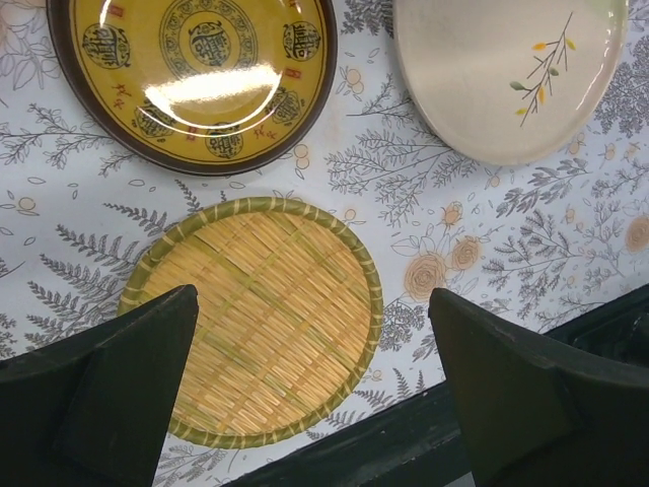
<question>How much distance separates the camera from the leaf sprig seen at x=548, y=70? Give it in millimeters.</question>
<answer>309</answer>
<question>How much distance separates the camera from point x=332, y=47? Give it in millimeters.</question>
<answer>240</answer>
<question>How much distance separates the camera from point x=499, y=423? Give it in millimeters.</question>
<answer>95</answer>
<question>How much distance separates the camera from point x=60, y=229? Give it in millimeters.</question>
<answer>229</answer>
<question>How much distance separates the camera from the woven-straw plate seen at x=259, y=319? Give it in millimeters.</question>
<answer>276</answer>
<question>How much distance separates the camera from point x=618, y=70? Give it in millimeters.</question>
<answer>344</answer>
